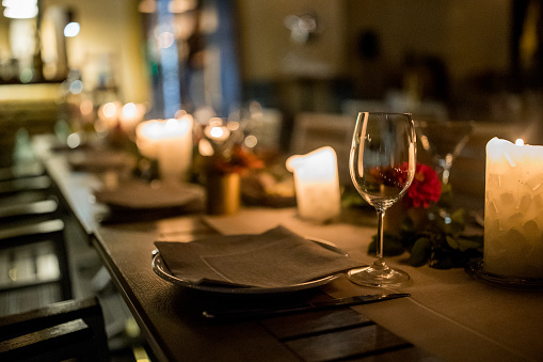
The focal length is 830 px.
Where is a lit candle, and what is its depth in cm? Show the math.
Position in the image: (316, 184)
Edge pixels: (312, 152), (321, 221)
Size in pixels = √((321 − 312)² + (221 − 152)²) = 70 px
True size ≈ 11.8 cm
Distance from the camera = focal length × true size ÷ size in pixels = 830 × 11.8 ÷ 70 = 139.9 cm
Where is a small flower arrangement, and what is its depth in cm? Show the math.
Position in the image: (432, 227)
Edge pixels: (417, 163), (449, 267)
Size in pixels = √((449 − 417)² + (267 − 163)²) = 109 px
True size ≈ 15.3 cm
Distance from the camera = focal length × true size ÷ size in pixels = 830 × 15.3 ÷ 109 = 116.5 cm
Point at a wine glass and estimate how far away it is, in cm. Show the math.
Position in the image: (382, 178)
Edge pixels: (378, 285), (384, 114)
Size in pixels = √((384 − 378)² + (285 − 114)²) = 171 px
True size ≈ 21.5 cm
Distance from the camera = focal length × true size ÷ size in pixels = 830 × 21.5 ÷ 171 = 104.4 cm
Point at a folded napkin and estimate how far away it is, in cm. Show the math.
Position in the image: (253, 258)
Edge pixels: (163, 258), (362, 263)
Size in pixels = √((362 − 163)² + (263 − 258)²) = 199 px
True size ≈ 25.7 cm
Distance from the camera = focal length × true size ÷ size in pixels = 830 × 25.7 ÷ 199 = 107.2 cm
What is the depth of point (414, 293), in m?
1.017
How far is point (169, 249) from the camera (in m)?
1.092
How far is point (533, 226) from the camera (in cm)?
102.3
